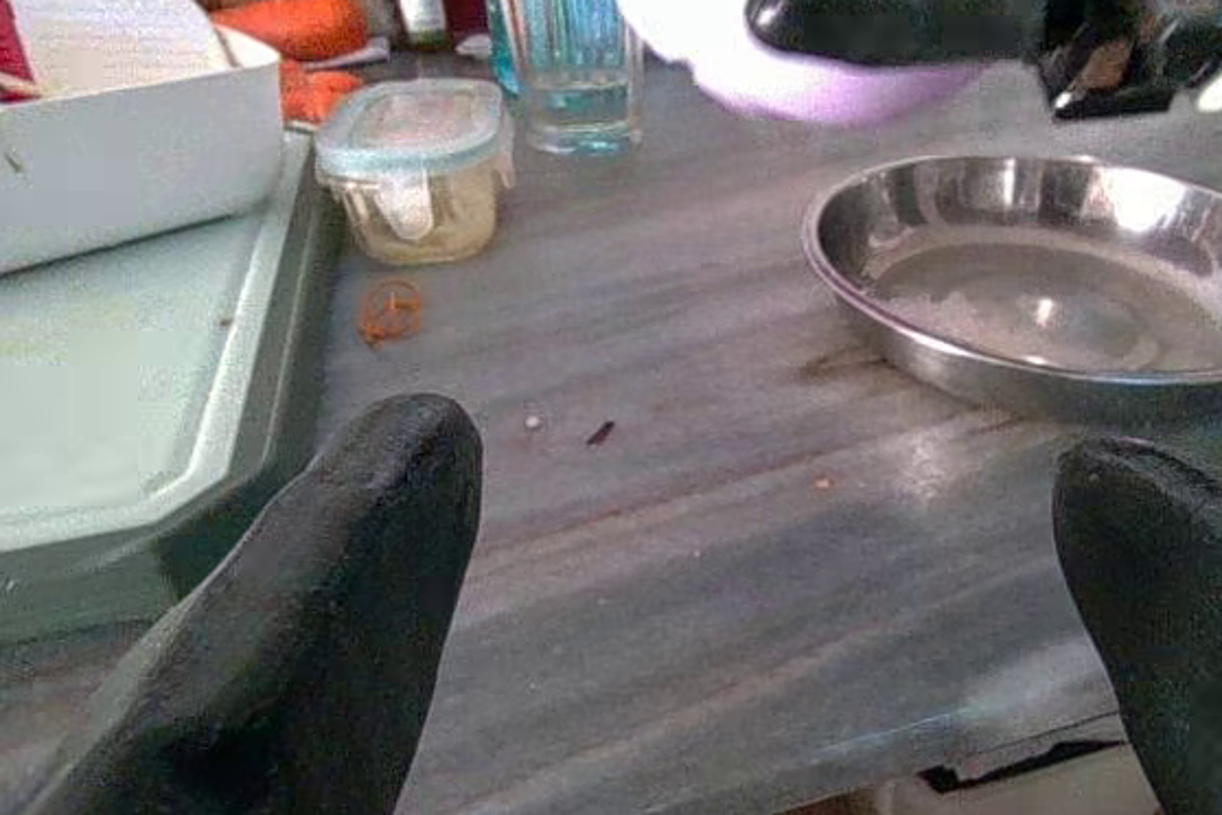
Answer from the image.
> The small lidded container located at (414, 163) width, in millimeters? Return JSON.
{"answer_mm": 66}
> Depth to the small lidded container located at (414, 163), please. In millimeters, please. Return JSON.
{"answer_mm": 299}
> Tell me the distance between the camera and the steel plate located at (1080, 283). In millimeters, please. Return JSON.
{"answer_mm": 294}
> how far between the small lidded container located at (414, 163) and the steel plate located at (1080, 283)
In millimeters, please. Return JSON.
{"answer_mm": 227}
